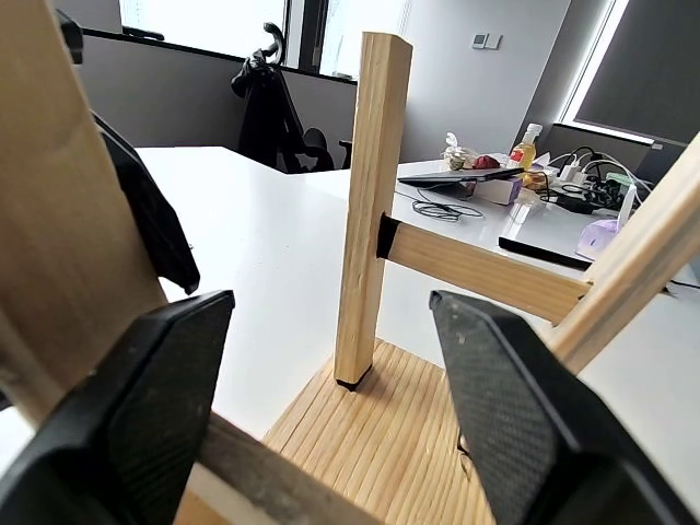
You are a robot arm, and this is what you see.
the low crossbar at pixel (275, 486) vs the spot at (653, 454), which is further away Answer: I think the spot at (653, 454).
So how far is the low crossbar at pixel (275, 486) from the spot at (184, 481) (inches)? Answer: roughly 0.8 inches
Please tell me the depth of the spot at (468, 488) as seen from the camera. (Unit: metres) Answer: Somewhere near 0.176 metres.
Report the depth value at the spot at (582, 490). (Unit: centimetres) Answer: The camera is 5.0 centimetres from the spot at (582, 490).
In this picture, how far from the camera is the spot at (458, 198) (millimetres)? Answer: It's roughly 716 millimetres from the lens.
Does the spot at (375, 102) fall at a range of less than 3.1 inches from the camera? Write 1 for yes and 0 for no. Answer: 0
